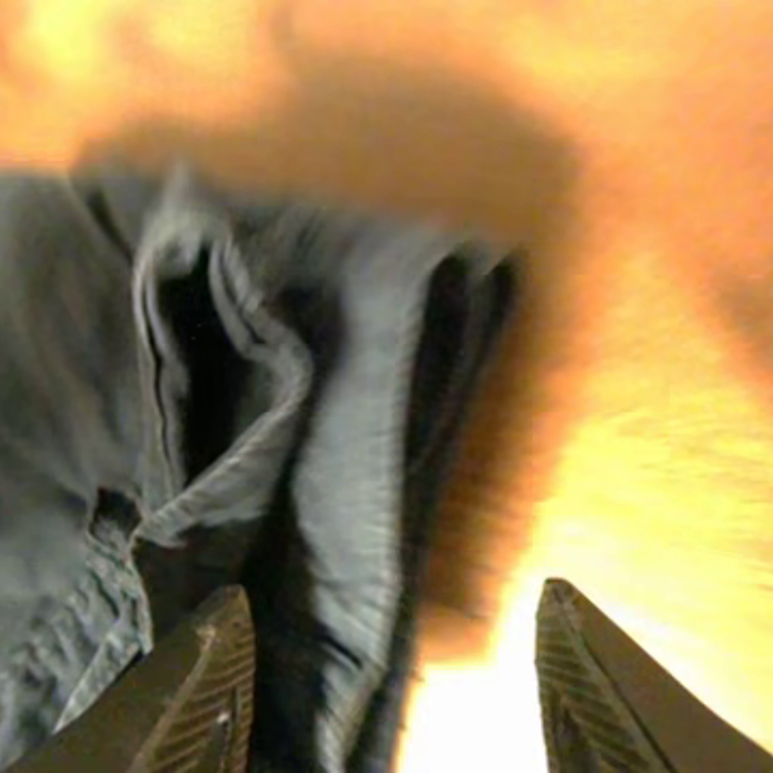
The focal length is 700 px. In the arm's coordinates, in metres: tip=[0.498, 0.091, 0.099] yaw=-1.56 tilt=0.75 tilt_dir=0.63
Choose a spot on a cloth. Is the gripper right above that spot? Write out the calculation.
Cloth: pixel (187, 357)
Where the gripper would land: (582, 568)
Offset right in the picture ≈ -0.066 m
Offset up in the picture ≈ 0.051 m
Picture right, in the arm's axes = (cos(yaw), sin(yaw)) = (cos(-1.56), sin(-1.56)) = (0.011, -1.000)
Picture up, in the arm's axes = (-sin(yaw), cos(yaw)) = (1.000, 0.011)
Move = offset right * picture right + offset up * picture up = -0.066 * (0.011, -1.000) + 0.051 * (1.000, 0.011) = (0.050, 0.067) m
New position = tip + move = (0.498, 0.091) + (0.050, 0.067) = (0.548, 0.158) m
Length of the move = sqrt(0.050^2 + 0.067^2) = 0.084 m
Lined up (within 0.02 m)? 0.084 >= 0.02, so no
